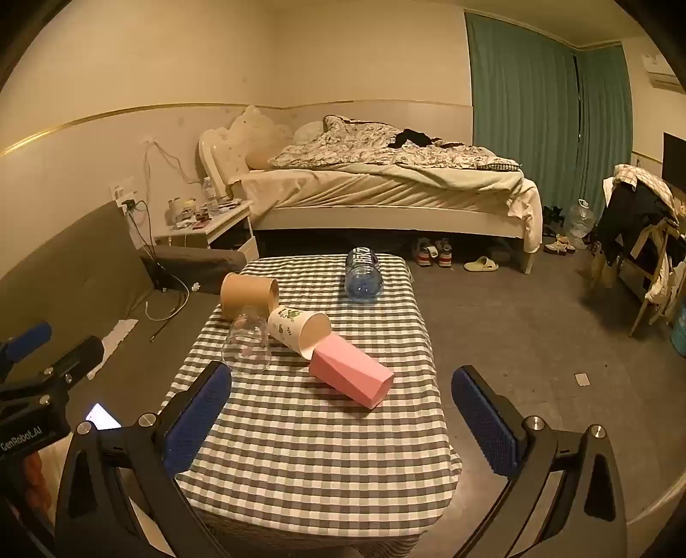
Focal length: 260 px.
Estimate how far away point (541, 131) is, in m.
2.02
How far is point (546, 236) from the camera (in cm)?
193.3
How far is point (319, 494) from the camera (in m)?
0.22
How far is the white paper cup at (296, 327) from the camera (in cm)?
38.7
